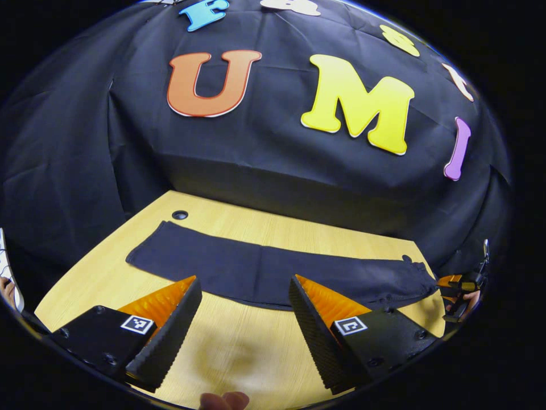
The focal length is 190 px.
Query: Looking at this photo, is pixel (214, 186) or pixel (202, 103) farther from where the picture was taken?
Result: Farther: pixel (214, 186)
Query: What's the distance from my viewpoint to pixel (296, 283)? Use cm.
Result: Maybe 13.4 centimeters.
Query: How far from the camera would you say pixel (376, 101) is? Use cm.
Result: It's 37.2 centimeters away.
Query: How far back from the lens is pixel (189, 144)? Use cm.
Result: It's roughly 50.6 centimeters from the lens.
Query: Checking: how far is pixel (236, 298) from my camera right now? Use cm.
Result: Close to 31.5 centimeters.
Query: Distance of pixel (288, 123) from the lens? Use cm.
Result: 44.4 centimeters or so.
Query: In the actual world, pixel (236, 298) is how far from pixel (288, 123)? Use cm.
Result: 49.0 centimeters or so.
